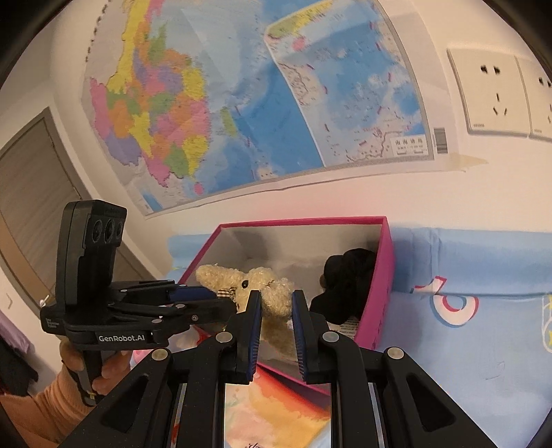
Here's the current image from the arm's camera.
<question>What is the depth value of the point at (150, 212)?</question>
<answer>About 26.2 in</answer>
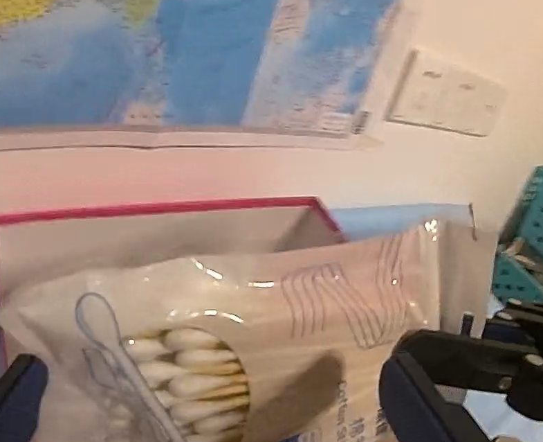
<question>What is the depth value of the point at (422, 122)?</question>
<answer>About 19.2 in</answer>
